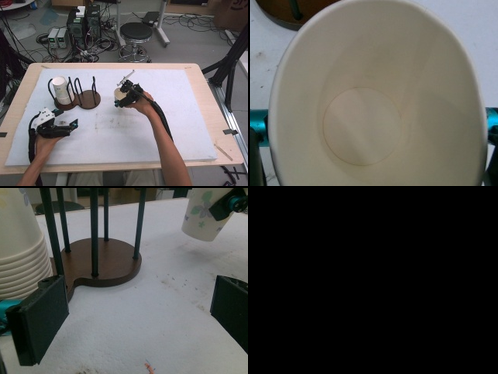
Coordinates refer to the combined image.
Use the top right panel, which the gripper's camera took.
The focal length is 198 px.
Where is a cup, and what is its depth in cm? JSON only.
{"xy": [376, 111], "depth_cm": 11.2}
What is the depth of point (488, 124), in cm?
7.5
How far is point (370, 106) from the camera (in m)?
0.113
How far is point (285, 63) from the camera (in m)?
0.067
